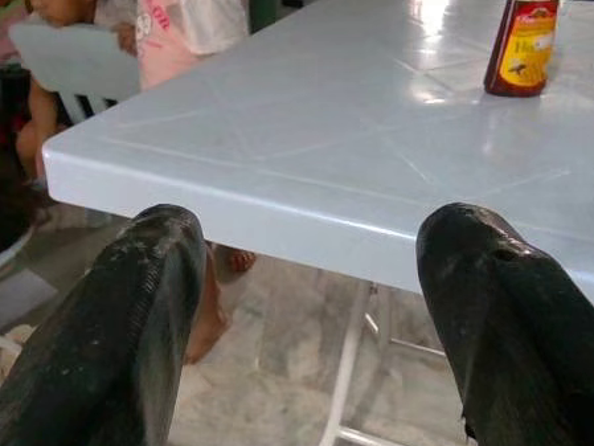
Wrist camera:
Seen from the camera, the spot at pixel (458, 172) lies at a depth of thirty-six centimetres.
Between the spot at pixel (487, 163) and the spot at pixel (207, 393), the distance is eighty-three centimetres.
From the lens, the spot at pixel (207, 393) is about one hundred five centimetres away.
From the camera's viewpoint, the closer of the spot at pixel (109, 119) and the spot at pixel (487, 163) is the spot at pixel (487, 163).
